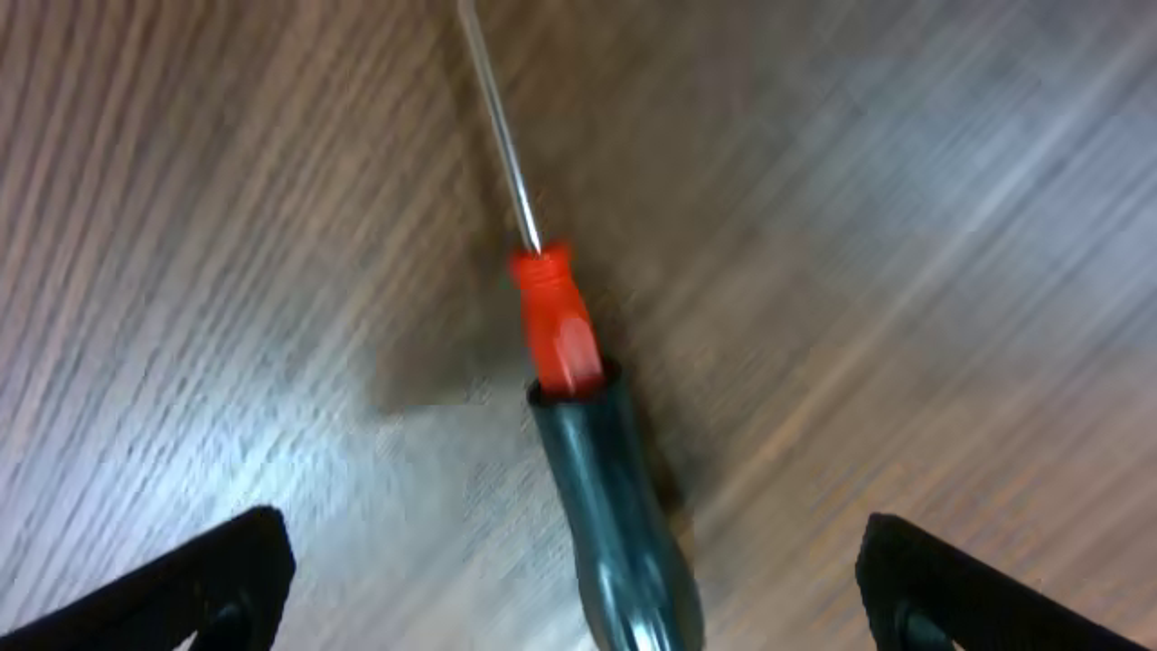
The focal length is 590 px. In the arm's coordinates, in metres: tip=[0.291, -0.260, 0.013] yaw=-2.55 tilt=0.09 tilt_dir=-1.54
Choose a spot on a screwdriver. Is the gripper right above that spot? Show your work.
Screwdriver: pixel (588, 434)
Spot straight below the gripper: (569, 499)
Error right in the image ≈ 0.003 m
Error up in the image ≈ 0.014 m
Image right, in the arm's axes = (cos(yaw), sin(yaw)) = (cos(-2.55), sin(-2.55)) = (-0.830, -0.558)
Image up, in the arm's axes = (-sin(yaw), cos(yaw)) = (0.558, -0.830)
Move = error right × image right + error up × image up = 0.003 × (-0.830, -0.558) + 0.014 × (0.558, -0.830) = (0.005, -0.013) m
Target = tip + move = (0.291, -0.260) + (0.005, -0.013) = (0.296, -0.273) m
Distance to move = √(0.005² + (-0.013)²) = 0.014 m
Lined up (within 0.02 m)? 0.014 < 0.02, so yes
